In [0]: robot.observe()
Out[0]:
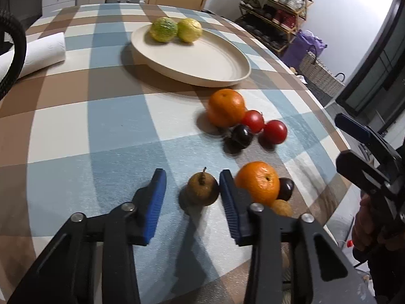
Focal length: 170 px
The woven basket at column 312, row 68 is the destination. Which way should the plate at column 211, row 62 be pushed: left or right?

right

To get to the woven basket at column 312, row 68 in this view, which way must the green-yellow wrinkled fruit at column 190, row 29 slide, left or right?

right

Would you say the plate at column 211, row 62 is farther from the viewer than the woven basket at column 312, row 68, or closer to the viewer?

closer

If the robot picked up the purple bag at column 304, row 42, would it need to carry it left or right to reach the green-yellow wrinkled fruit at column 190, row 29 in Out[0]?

left

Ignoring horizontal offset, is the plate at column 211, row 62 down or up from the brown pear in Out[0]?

up

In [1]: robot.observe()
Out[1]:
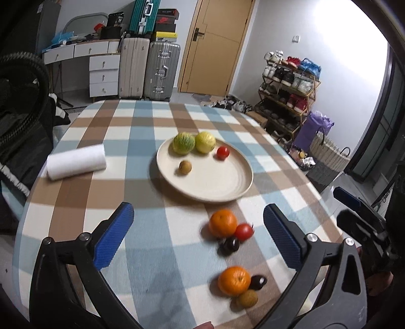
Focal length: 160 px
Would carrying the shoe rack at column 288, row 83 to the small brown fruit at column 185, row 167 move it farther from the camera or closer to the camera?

closer

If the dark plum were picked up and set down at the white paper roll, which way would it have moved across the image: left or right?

left

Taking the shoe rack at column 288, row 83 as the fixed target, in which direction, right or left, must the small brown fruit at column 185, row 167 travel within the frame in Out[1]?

right

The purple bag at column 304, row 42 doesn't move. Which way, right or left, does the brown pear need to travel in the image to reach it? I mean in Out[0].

right

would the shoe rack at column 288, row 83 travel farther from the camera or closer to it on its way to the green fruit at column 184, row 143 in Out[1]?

closer

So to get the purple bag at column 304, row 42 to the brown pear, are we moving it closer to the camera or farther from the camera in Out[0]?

closer

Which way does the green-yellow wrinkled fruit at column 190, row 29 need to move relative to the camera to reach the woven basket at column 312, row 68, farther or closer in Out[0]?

farther

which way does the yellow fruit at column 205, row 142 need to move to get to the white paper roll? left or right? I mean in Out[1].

left

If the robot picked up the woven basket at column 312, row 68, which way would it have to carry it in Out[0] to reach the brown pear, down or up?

down

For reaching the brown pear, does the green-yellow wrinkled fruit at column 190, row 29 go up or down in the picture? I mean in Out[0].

down

